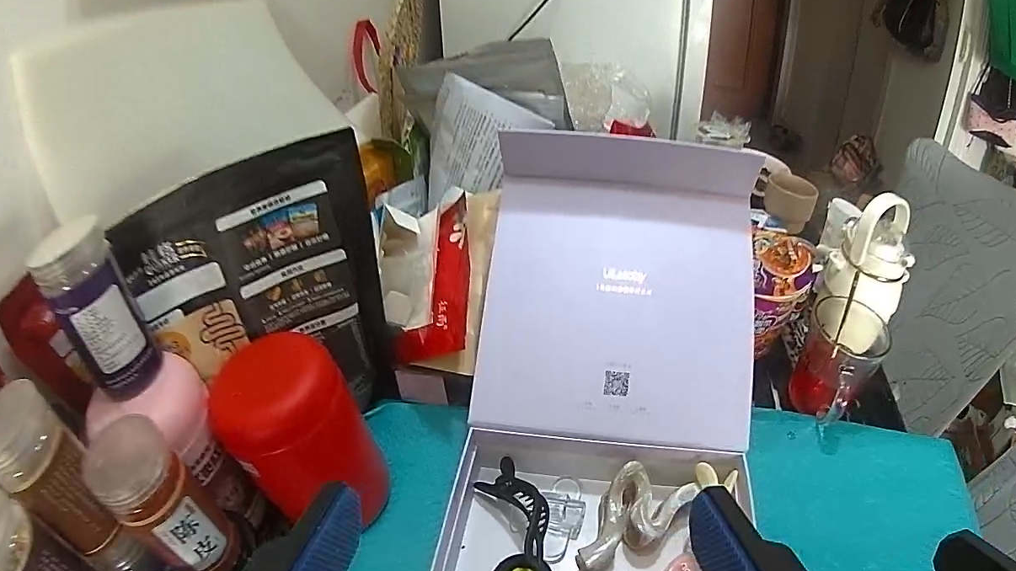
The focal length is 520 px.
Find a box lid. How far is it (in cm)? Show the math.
Pixel: (617, 298)
Endpoints: (490, 275), (752, 302)
Size in pixels = sqrt((752 - 490)^2 + (302 - 275)^2) = 263 px
Physical size: about 21.9 cm
Depth = focal length * physical size / size in pixels = 520 * 21.9 / 263 = 43.3 cm
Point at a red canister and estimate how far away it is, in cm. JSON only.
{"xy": [280, 404], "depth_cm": 30.2}
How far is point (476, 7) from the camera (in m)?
0.797
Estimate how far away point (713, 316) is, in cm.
39.6
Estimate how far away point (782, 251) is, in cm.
50.5
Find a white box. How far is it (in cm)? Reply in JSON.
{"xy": [622, 244], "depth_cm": 41.7}
